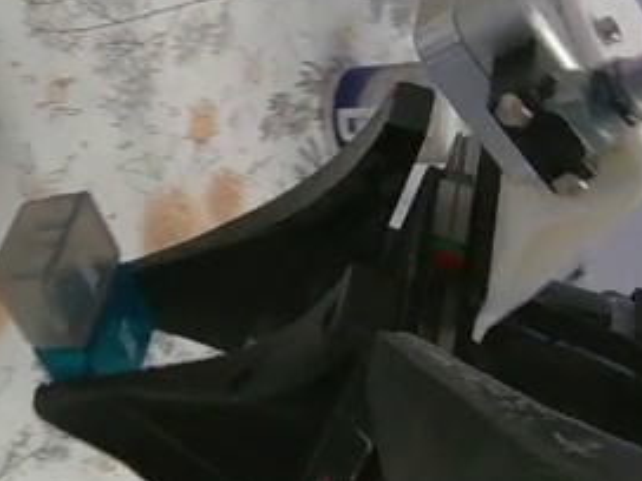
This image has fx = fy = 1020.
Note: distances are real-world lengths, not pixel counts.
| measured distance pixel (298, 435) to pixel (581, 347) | 0.065 metres |
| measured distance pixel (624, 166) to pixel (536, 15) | 0.034 metres |
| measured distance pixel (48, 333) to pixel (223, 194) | 0.196 metres |
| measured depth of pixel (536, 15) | 0.180 metres |
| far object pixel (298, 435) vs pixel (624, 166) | pixel (298, 435) |
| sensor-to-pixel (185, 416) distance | 0.254 metres |
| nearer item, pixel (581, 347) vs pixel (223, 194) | pixel (581, 347) |
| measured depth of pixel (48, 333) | 0.261 metres |
